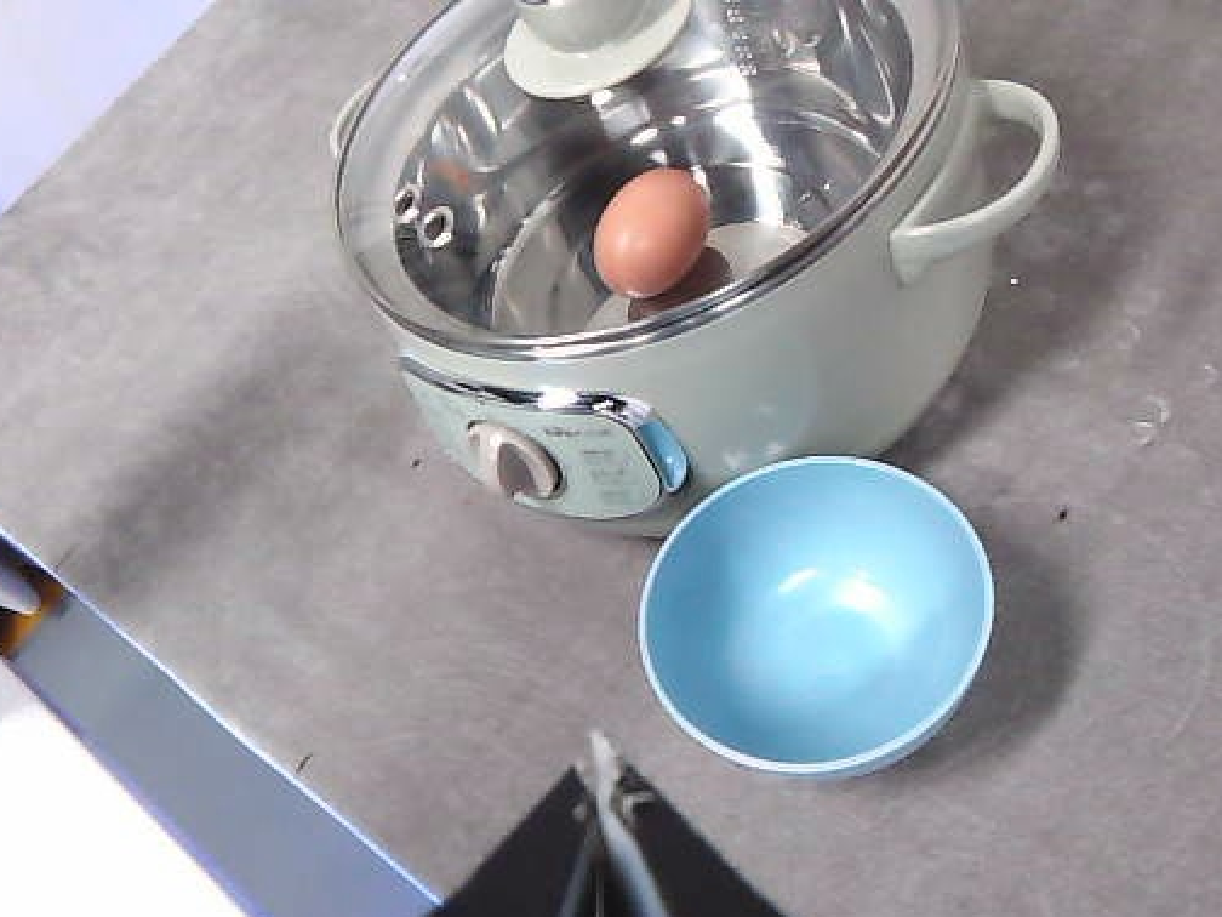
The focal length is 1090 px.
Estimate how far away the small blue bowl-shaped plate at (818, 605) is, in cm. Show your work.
True span ~ 12.1 cm
Opposite edges: (644, 593), (988, 636)
Span in the image = sqrt((988 - 644)**2 + (636 - 593)**2) = 347 px
Depth = focal length * true span / span in the image = 1090 * 12.1 / 347 = 38.0 cm
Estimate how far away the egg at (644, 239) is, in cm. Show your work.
True span ~ 5.2 cm
Opposite edges: (605, 279), (698, 187)
Span in the image = sqrt((698 - 605)**2 + (279 - 187)**2) = 131 px
Depth = focal length * true span / span in the image = 1090 * 5.2 / 131 = 43.3 cm
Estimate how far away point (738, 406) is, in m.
0.37
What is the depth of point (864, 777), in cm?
39.3
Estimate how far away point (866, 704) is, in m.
0.40
